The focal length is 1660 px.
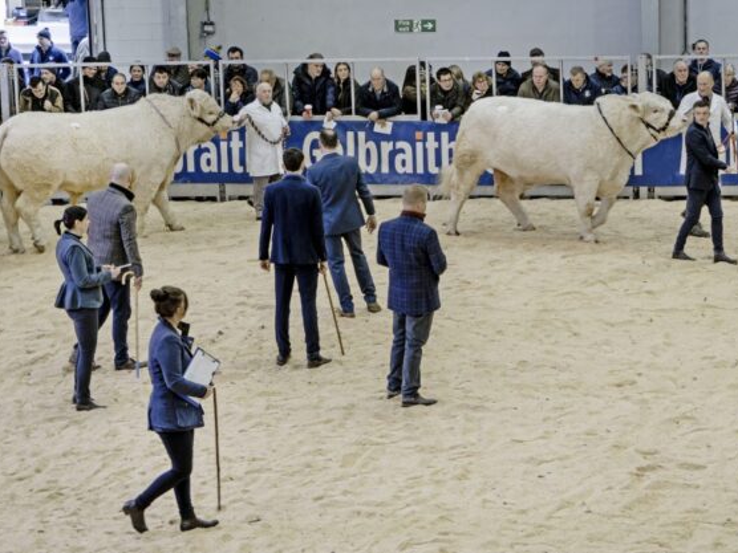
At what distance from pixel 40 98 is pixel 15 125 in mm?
2299

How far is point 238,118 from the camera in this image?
1911cm

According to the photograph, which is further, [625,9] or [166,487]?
[625,9]

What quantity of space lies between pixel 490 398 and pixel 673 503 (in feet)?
8.15

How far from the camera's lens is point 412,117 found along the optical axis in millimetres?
20582

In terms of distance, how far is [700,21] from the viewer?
76.9 ft

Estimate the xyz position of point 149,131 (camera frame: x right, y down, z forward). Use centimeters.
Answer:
(-244, -161, 1869)

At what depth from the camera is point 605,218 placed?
1780 cm

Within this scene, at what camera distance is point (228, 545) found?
10468 mm

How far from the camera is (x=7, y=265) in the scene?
17819 mm

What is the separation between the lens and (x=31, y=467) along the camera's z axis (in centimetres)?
1228

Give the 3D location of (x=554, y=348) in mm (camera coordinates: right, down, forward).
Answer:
(1592, 617, 14243)

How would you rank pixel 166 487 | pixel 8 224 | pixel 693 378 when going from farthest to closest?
1. pixel 8 224
2. pixel 693 378
3. pixel 166 487

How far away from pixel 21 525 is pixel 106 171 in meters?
7.64

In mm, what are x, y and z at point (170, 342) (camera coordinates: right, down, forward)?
(-1200, 402, 10167)

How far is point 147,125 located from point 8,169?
5.41ft

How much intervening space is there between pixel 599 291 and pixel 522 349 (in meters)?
1.77

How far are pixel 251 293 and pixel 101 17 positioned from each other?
9.10m

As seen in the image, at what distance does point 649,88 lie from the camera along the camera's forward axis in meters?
20.1

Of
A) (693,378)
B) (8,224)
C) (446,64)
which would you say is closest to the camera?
(693,378)

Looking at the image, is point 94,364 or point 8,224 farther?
point 8,224

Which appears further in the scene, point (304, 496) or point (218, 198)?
point (218, 198)

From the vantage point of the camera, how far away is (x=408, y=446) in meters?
12.1
